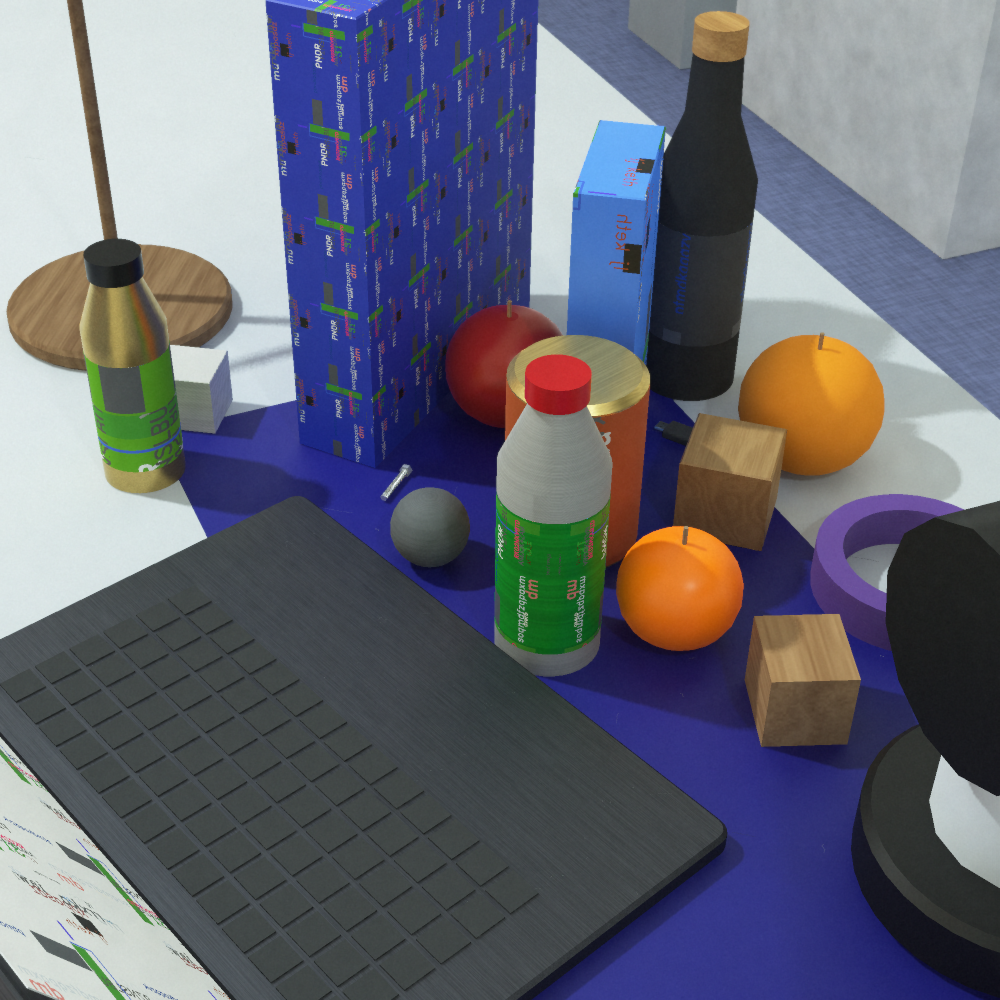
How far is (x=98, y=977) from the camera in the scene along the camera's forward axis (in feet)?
1.67

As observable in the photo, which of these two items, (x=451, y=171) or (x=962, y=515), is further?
(x=451, y=171)

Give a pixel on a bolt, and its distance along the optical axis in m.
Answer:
[396, 481], 0.918 m

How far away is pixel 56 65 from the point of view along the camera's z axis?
139.3 centimetres

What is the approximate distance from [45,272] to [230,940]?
0.58m

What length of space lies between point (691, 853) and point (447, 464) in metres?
0.32

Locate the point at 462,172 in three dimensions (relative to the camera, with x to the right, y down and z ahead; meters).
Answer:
(-0.022, -0.189, 0.924)

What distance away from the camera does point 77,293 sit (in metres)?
1.06

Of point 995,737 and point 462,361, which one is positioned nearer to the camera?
point 995,737

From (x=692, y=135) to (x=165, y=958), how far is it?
0.54 meters

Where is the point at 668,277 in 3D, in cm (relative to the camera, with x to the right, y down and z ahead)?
(10.0, -13.2, 95.0)

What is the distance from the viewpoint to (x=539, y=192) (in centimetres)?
121.7

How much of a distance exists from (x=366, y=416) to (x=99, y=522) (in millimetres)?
161

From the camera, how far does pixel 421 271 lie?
0.91 meters

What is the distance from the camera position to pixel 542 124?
1.31 meters

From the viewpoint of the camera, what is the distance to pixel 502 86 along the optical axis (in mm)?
938

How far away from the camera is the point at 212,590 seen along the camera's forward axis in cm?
83.0

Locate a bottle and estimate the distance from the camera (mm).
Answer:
(130, 371), 864 mm

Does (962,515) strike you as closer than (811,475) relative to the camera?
Yes
